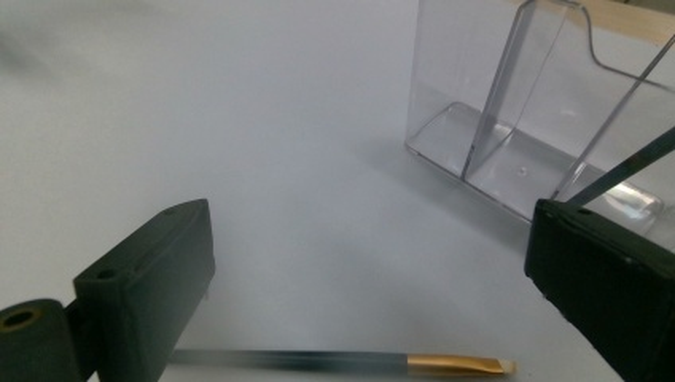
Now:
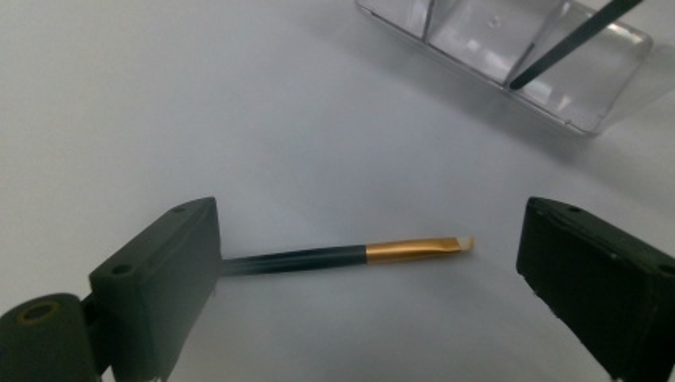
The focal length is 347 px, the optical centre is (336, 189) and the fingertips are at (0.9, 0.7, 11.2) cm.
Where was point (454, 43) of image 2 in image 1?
[488, 185]
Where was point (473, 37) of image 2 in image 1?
[503, 181]
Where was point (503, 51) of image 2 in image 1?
[531, 195]
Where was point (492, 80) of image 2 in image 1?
[524, 217]
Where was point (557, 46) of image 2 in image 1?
[580, 194]
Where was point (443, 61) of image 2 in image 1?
[479, 197]
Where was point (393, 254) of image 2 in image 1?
[436, 367]
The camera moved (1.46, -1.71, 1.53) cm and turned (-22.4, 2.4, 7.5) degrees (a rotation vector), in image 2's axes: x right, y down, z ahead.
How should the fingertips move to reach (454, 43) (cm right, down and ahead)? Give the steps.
Match in image 1: (488, 185)
Lens distortion: small
With the camera's turn undone = (488, 185) rotated by (22.4, -2.4, -7.5) degrees = (473, 22)
Shift in y = 22 - 43 = -21 px
Pixels from centre = 22 - 189 = -167 px
Depth = (focal length × move down - pixels from centre × move ahead) / shift = (347 × (-1.71) - (-167) × 1.53) / (-21) = (-593.37 - (-255.51)) / (-21) = -337.86 / (-21) = 16.1 cm
Right of the camera = (x - centre x) × depth / focal length = (454 - 336) × 16.1 / 347 = 5.5 cm
Down from the camera = (y - centre y) × depth / focal length = (43 - 189) × 16.1 / 347 = -6.8 cm
From the fingertips = (right, down, depth) - fingertips = (5.5, -6.8, 16.1) - (0.9, 0.7, 11.2) = (4.6, -7.5, 4.9) cm
Between the fingers? no
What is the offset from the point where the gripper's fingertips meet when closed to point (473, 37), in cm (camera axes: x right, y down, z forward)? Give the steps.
Match in image 1: (503, 181)
Lens distortion: small
With the camera's turn undone = (503, 181) rotated by (22.4, -2.4, -7.5) degrees = (490, 15)
Shift in y = 15 - 37 = -22 px
Pixels from centre = 15 - 189 = -174 px
Depth = (focal length × move down - pixels from centre × move ahead) / shift = (347 × (-1.71) - (-174) × 1.53) / (-22) = (-593.37 - (-266.22)) / (-22) = -327.15 / (-22) = 14.9 cm
Right of the camera = (x - centre x) × depth / focal length = (473 - 336) × 14.9 / 347 = 5.9 cm
Down from the camera = (y - centre y) × depth / focal length = (37 - 189) × 14.9 / 347 = -6.5 cm
From the fingertips = (right, down, depth) - fingertips = (5.9, -6.5, 14.9) - (0.9, 0.7, 11.2) = (5.0, -7.2, 3.7) cm
Between the fingers? no
